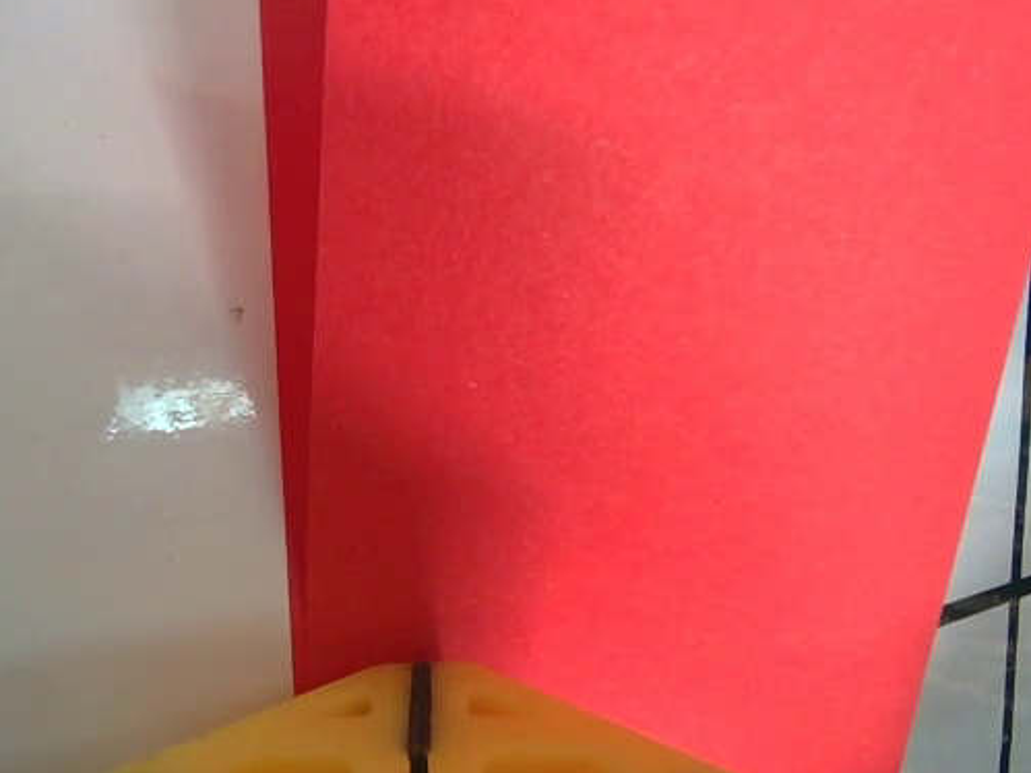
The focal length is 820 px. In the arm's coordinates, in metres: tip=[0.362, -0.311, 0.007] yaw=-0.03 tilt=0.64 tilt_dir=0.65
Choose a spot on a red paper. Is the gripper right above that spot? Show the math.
Red paper: at (684, 184)
Where the gripper would land: (414, 695)
Offset right in the image ≈ 0.019 m
Offset up in the image ≈ 0.057 m
Image right, in the arm's axes = (cos(yaw), sin(yaw)) = (cos(-0.03), sin(-0.03)) = (1.000, -0.030)
Image up, in the arm's axes = (-sin(yaw), cos(yaw)) = (0.030, 1.000)
Move = offset right × image right + offset up × image up = 0.019 × (1.000, -0.030) + 0.057 × (0.030, 1.000) = (0.021, 0.056) m
Target = tip + move = (0.362, -0.311) + (0.021, 0.056) = (0.383, -0.255) m
Length of the move = √(0.021² + 0.056²) = 0.060 m
Lined up (within 0.02 m)? 0.060 ≥ 0.02, so no
